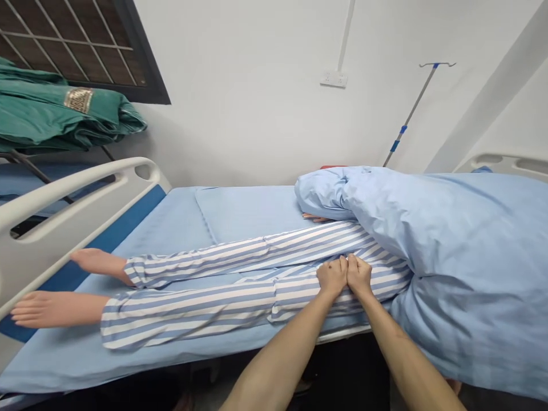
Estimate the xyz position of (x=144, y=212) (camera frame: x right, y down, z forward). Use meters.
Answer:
(-0.525, 0.037, 0.867)

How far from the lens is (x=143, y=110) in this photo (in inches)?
54.78

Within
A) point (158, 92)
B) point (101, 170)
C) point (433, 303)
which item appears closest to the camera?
point (433, 303)

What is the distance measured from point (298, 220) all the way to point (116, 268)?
58.7 cm

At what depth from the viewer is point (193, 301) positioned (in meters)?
0.46

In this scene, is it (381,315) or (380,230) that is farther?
(380,230)

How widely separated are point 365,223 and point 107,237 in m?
0.82

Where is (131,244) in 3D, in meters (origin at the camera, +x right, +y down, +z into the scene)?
(-0.471, 0.176, 0.711)

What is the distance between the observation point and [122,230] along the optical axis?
741 mm

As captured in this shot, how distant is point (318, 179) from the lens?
71.3 cm

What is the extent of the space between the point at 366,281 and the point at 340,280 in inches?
2.36

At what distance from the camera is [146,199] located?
2.907 ft

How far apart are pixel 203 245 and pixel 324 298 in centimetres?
48.9

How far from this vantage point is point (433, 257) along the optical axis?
0.30 metres

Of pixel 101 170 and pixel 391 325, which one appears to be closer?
pixel 391 325

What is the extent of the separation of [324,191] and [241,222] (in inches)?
15.35

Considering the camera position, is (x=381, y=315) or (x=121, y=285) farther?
(x=121, y=285)

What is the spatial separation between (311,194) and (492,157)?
1426mm

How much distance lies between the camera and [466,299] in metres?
0.25

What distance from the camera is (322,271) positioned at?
0.43 meters

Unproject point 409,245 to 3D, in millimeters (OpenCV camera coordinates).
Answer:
(321, 124, 366)

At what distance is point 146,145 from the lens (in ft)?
4.86

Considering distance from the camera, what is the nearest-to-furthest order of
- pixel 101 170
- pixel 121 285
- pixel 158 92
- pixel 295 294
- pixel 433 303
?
1. pixel 433 303
2. pixel 295 294
3. pixel 121 285
4. pixel 101 170
5. pixel 158 92
